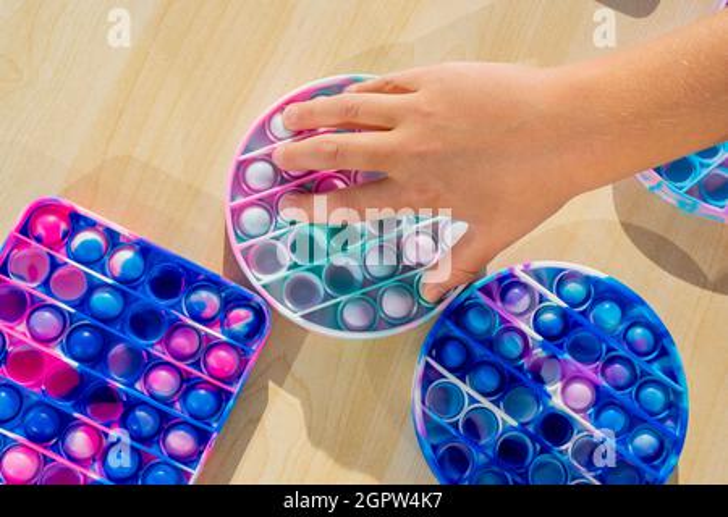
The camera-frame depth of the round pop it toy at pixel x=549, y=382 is 53.8 centimetres.
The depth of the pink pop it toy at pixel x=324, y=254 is 53.7 centimetres.
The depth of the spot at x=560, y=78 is 48.9 centimetres.
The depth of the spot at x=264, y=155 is 53.6 centimetres.
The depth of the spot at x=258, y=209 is 53.5 centimetres.
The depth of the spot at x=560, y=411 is 53.4 centimetres.
